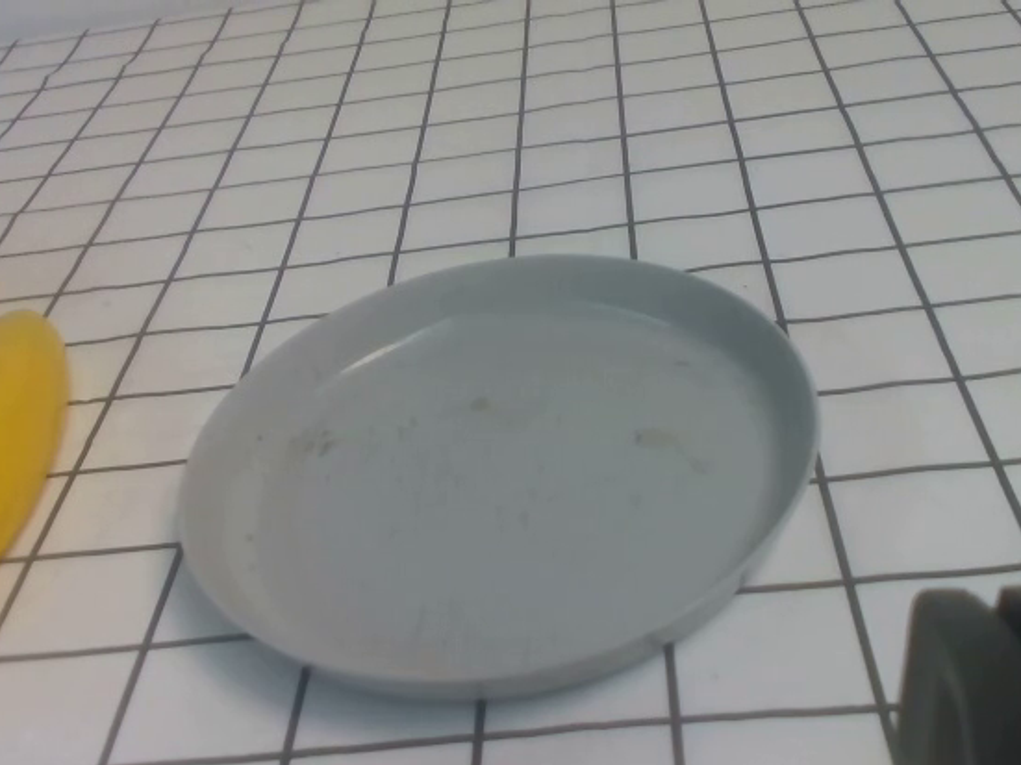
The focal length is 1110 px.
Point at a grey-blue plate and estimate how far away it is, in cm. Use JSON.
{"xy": [504, 473], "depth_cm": 34.0}
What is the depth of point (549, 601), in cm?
30.0
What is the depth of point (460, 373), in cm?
38.1
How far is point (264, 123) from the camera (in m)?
0.548
